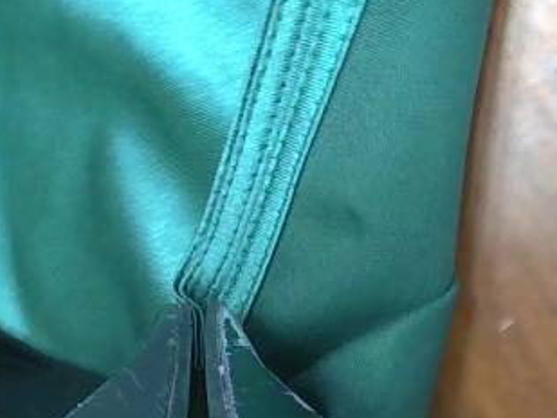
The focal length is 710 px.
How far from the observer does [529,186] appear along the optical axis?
13.6cm

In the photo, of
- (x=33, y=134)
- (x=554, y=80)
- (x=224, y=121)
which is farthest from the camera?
(x=33, y=134)

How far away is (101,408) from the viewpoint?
8.7 cm

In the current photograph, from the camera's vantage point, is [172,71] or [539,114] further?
[172,71]

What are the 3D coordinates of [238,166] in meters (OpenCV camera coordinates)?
(-0.008, -0.008, 0.143)

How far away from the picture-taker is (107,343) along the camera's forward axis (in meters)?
0.186

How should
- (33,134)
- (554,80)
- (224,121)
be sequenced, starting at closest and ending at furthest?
(554,80) < (224,121) < (33,134)

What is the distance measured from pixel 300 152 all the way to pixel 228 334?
3.9 cm

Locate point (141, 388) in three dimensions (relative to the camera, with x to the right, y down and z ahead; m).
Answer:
(-0.019, 0.024, 0.095)

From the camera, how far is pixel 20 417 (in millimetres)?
155

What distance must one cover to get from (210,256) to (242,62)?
43mm

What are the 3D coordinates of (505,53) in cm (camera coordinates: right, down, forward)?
(4.2, -2.9, 13.7)

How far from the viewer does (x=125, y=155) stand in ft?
0.578

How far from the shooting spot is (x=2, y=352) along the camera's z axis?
0.540 ft

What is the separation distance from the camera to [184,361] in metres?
0.107

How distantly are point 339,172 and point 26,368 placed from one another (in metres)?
0.091

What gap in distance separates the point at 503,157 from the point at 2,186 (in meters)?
0.143

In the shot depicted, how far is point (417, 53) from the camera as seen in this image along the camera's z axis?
138 millimetres

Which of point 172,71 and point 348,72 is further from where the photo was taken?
point 172,71

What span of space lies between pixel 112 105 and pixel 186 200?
0.036 metres

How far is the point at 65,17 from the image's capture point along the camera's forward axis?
18.5cm

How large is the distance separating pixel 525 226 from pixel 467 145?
19 millimetres
